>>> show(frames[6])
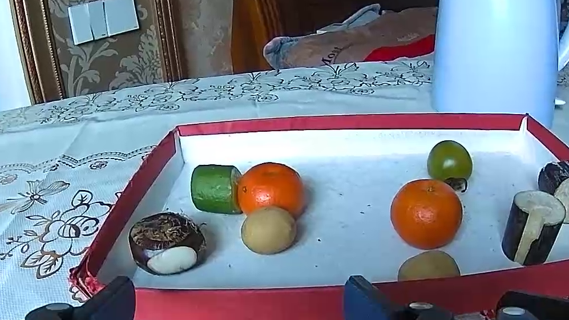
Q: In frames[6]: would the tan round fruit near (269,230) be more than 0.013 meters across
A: yes
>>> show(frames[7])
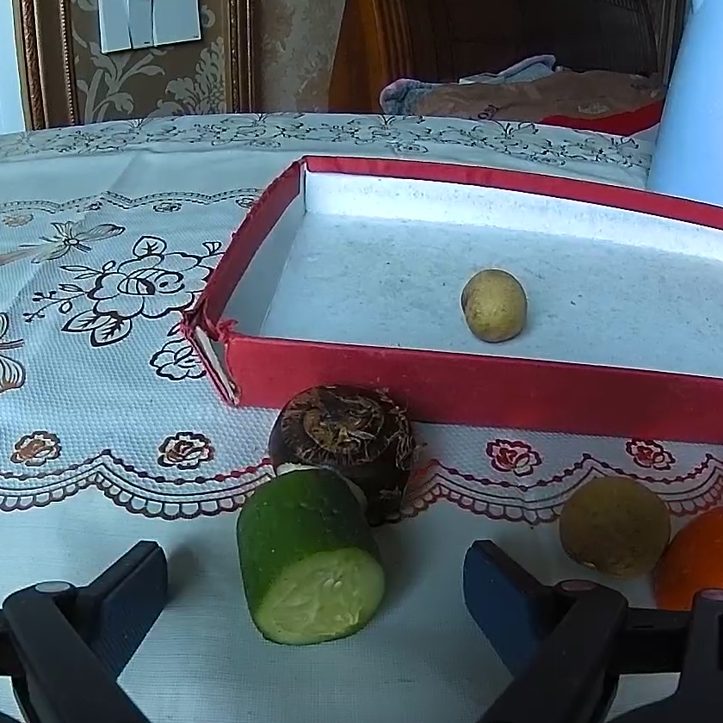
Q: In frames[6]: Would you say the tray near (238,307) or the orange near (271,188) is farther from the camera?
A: The orange is the more distant one.
